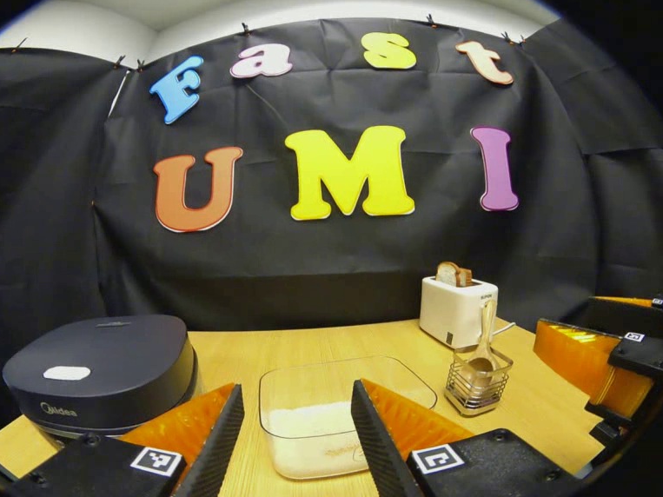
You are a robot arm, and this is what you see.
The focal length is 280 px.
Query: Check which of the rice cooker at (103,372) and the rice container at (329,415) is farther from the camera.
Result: rice container
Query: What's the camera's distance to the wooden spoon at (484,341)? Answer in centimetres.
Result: 33.8
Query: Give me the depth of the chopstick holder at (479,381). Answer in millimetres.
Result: 286
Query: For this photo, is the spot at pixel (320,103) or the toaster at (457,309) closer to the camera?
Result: toaster at (457,309)
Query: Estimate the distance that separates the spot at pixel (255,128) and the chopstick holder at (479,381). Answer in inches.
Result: 34.4
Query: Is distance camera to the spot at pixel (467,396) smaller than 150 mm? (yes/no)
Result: No
